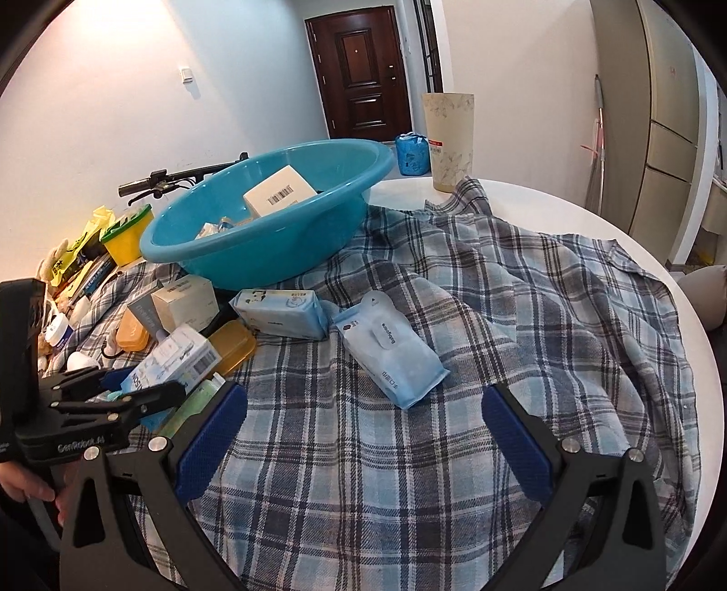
distance from camera to the blue wipes pack @ (x=391, y=350) - 0.179 metres
distance from camera to the patterned cup @ (x=448, y=141) - 0.354 metres
distance from camera to the spot at pixel (x=332, y=250) - 0.298 metres
distance from camera to the spot at pixel (x=291, y=231) - 0.235 metres
distance from camera to the spot at pixel (x=465, y=373) - 0.173 metres
